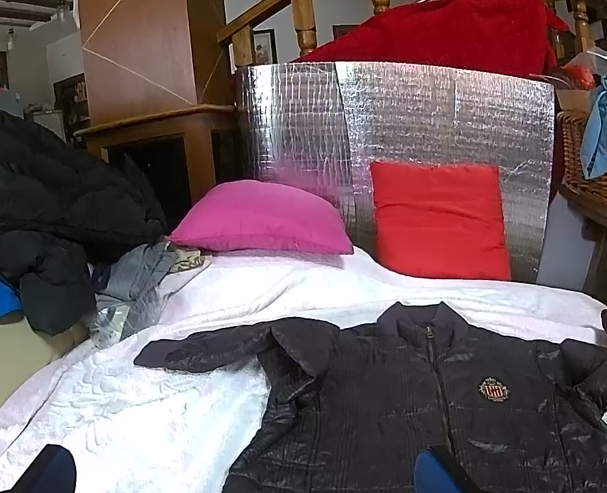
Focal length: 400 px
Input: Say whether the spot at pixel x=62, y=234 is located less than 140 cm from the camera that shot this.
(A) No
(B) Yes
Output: (B) Yes
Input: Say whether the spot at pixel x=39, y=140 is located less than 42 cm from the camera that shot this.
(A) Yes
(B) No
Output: (B) No
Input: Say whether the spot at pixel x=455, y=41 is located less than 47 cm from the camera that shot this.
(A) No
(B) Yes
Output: (A) No
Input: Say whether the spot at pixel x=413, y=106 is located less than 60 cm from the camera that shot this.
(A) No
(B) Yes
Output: (A) No
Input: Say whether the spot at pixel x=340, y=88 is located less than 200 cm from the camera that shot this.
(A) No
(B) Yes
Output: (B) Yes
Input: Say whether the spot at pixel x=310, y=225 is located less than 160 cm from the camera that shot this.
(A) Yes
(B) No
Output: (A) Yes
